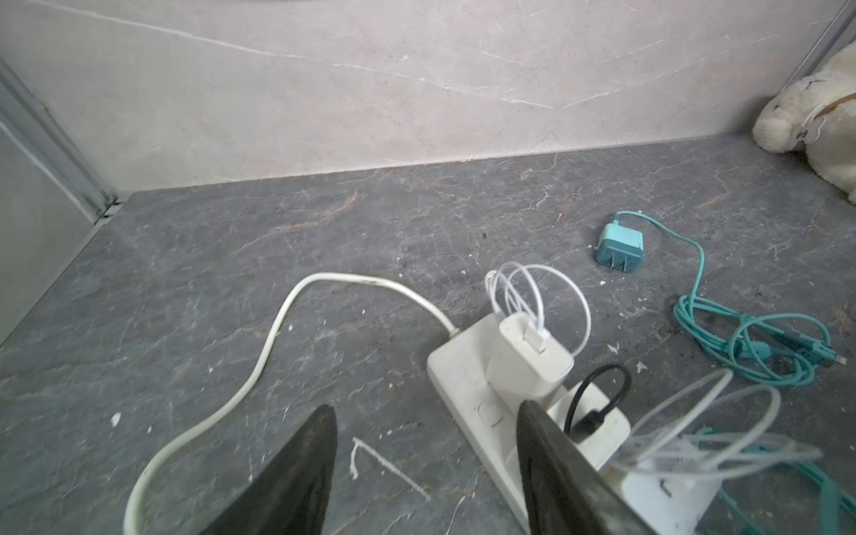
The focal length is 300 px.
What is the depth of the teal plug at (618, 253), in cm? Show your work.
True size ≈ 4.9 cm
Endpoints: (613, 268), (629, 228)
Apparent size = sqrt((629 - 613)^2 + (268 - 228)^2) = 43 px
Distance = focal length * true size / apparent size = 300 * 4.9 / 43 = 34.2 cm
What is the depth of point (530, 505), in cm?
7.8
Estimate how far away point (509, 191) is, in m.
0.444
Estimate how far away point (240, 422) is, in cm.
24.4
